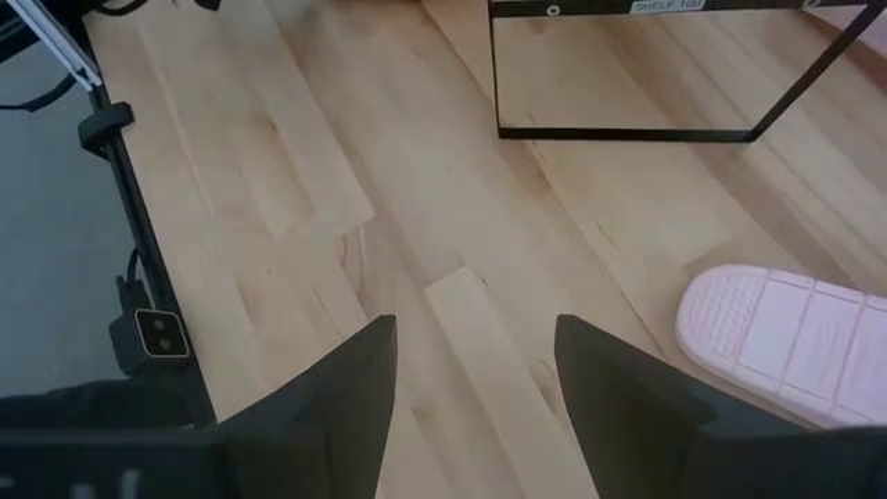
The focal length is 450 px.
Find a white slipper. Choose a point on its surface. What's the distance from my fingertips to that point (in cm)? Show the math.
Where the fingertips would meet: pixel (483, 328), depth ≈ 10.9 cm
White slipper: pixel (783, 331), depth ≈ 28.1 cm
Forward = object depth - fingertip depth = 28.1 - 10.9 = 17.2 cm
Right of the fingertips ≈ 20.7 cm
Down from the fingertips ≈ 3.2 cm
Straight-line distance = √(forward² + right² + down²) = √(17.2² + 20.7² + 3.2²) = 27.1 cm
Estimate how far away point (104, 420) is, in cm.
38.0
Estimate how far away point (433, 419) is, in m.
0.346
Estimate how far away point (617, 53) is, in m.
0.398
